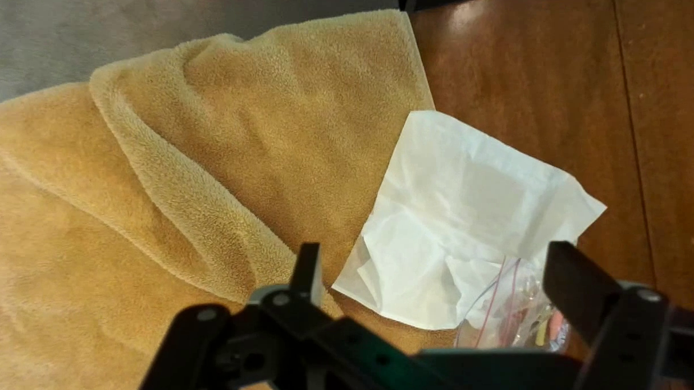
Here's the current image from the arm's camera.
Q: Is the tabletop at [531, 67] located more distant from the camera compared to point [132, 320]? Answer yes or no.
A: No.
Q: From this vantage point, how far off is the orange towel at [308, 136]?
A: About 16.0 in.
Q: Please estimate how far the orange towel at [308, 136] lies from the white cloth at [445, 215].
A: About 6.0 in.
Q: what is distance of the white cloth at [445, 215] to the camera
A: About 15.5 in.
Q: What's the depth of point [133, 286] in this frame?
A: About 17.4 in.
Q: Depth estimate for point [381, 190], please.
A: About 16.0 in.
